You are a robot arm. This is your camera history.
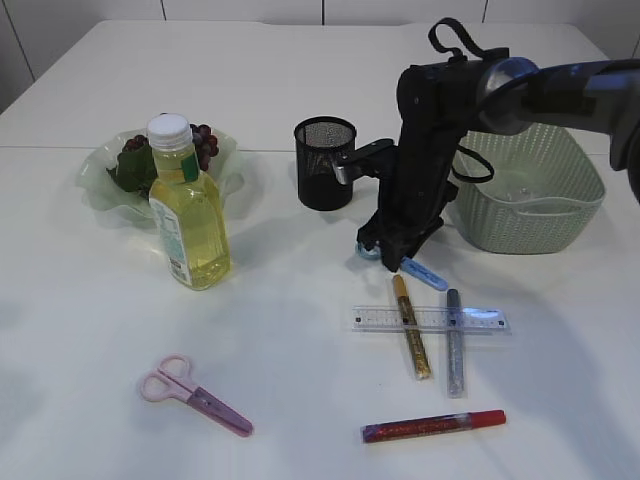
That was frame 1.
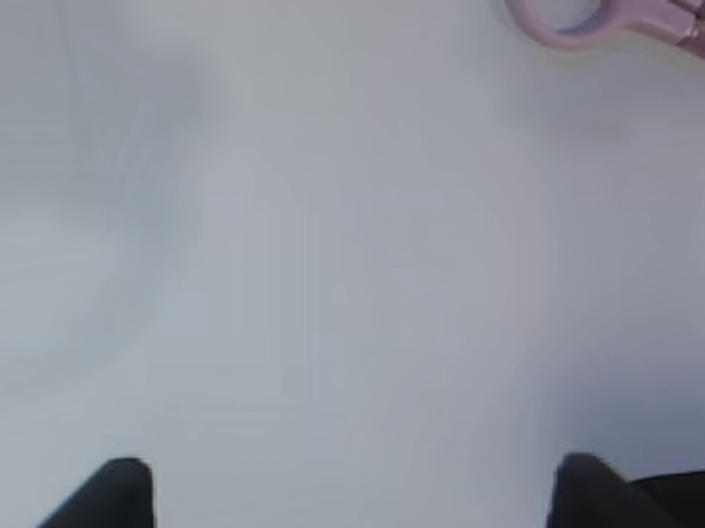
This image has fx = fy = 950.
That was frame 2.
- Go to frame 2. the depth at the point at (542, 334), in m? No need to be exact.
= 0.30
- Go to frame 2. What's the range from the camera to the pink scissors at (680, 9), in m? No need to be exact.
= 0.29
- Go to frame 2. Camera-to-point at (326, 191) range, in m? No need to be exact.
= 0.28
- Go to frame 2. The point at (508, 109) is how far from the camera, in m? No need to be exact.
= 0.29
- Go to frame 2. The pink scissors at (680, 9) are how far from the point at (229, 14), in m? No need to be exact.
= 0.13
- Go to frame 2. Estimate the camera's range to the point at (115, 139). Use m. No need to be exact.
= 0.27
